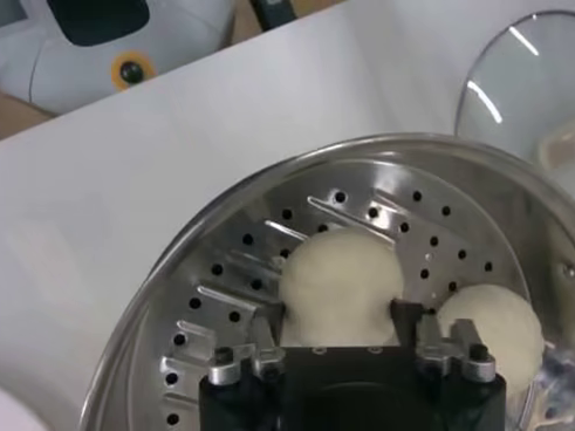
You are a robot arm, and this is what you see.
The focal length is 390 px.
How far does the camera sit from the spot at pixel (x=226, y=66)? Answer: approximately 0.380 metres
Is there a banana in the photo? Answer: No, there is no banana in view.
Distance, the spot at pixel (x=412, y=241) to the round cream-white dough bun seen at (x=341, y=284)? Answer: approximately 0.064 metres
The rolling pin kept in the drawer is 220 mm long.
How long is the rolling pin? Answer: 220 mm
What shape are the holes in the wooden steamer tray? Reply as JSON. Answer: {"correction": "the steamer tray is metal, not wooden", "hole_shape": "round"}
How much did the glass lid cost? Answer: I can't tell the lid's price from a photo.
